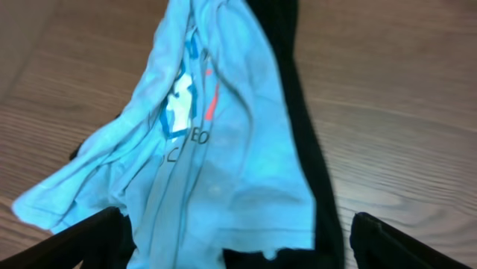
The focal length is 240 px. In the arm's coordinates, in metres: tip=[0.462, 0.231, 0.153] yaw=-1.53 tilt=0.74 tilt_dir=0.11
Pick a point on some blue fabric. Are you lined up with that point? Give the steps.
Blue fabric: pixel (189, 163)
Spot straight below the gripper: (246, 213)
Offset right in the image ≈ -0.051 m
Offset up in the image ≈ 0.042 m
Image right, in the arm's axes = (cos(yaw), sin(yaw)) = (cos(-1.53), sin(-1.53)) = (0.041, -0.999)
Image up, in the arm's axes = (-sin(yaw), cos(yaw)) = (0.999, 0.041)
Move = offset right × image right + offset up × image up = -0.051 × (0.041, -0.999) + 0.042 × (0.999, 0.041) = (0.040, 0.053) m
Goal = tip + move = (0.462, 0.231) + (0.040, 0.053) = (0.502, 0.284) m
Distance to move = √(0.040² + 0.053²) = 0.066 m
Lined up (within 0.02 m)? 0.066 ≥ 0.02, so no
